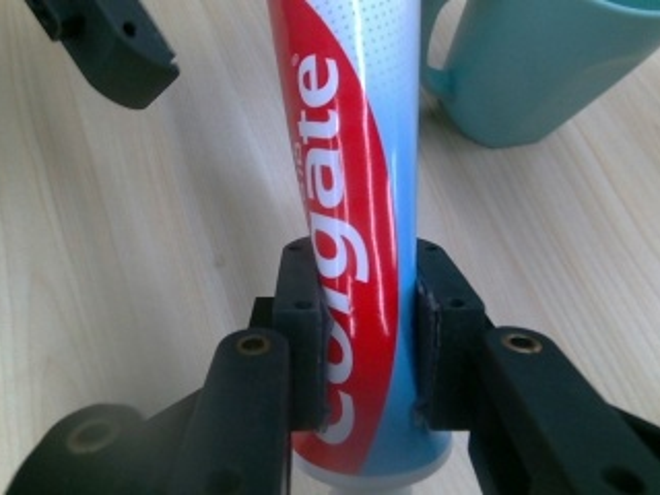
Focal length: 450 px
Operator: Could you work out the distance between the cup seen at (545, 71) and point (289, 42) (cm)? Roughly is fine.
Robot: 16 centimeters.
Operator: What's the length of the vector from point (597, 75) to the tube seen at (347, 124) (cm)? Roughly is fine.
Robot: 17 centimeters.
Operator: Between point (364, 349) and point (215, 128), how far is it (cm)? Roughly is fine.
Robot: 19 centimeters.
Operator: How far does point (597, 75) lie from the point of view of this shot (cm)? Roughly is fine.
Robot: 19 centimeters.
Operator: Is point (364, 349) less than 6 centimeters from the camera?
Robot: No.
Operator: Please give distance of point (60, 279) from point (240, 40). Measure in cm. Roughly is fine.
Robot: 16 centimeters.
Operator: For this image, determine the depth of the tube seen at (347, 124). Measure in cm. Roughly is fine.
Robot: 8 centimeters.
